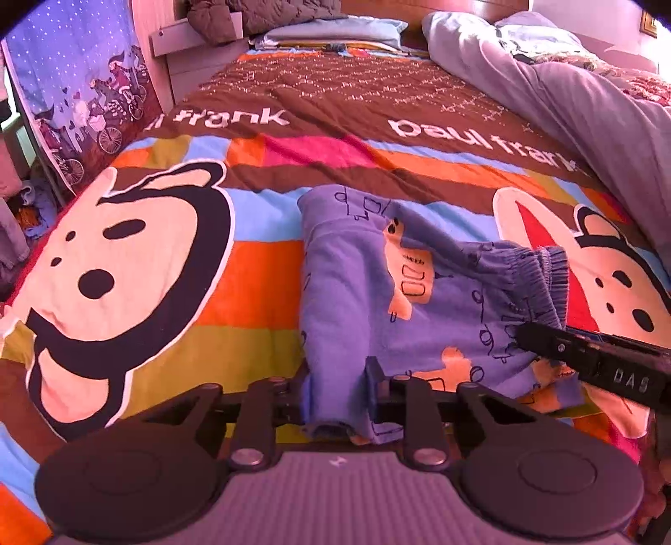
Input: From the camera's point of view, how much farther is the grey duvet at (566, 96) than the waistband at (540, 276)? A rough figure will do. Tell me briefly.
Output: Roughly 25 cm.
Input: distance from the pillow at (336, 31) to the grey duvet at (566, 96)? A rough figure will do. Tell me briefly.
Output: Around 105 cm, point to point.
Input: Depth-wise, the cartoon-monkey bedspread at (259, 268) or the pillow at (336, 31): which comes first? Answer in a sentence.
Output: The cartoon-monkey bedspread is nearer the lens.
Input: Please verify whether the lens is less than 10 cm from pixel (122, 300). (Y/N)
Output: N
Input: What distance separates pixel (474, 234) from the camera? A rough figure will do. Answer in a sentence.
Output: Pixel (474, 234) sits about 30 cm away.
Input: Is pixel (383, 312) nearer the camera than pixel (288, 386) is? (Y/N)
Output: N
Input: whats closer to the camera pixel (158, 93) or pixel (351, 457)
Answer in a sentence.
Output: Pixel (351, 457) is closer.
